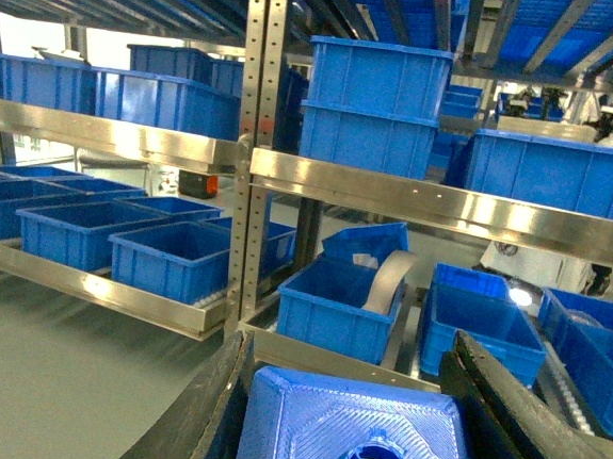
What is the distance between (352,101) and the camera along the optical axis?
1.15 m

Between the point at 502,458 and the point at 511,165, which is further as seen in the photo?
the point at 511,165

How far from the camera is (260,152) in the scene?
1.22m

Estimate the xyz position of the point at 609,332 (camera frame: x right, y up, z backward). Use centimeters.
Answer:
(107.3, -36.8, -148.1)

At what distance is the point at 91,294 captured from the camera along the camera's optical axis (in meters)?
1.57

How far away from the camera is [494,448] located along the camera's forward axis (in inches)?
2.84

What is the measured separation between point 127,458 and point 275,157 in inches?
45.73

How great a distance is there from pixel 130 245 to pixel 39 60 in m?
0.65

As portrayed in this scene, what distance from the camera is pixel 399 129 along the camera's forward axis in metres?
1.11

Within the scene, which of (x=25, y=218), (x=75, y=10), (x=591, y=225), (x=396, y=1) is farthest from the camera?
(x=75, y=10)

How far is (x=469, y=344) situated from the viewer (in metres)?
0.09

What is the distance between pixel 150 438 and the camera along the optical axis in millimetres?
67

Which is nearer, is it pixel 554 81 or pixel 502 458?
pixel 502 458

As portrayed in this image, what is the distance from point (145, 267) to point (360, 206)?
33.11 inches

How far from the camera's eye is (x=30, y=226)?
1.69 m

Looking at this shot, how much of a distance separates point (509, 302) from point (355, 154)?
2.987 ft

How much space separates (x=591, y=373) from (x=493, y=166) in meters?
0.78

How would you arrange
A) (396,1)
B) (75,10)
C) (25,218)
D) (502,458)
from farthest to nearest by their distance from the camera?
(75,10) → (25,218) → (396,1) → (502,458)

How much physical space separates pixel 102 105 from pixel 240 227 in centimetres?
58.7

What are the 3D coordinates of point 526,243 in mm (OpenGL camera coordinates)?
(525, -33, -1014)

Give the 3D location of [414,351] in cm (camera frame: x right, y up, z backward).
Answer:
(36.8, -42.3, -145.7)

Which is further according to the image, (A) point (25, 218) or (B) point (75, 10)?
(B) point (75, 10)

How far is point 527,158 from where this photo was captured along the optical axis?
3.302ft
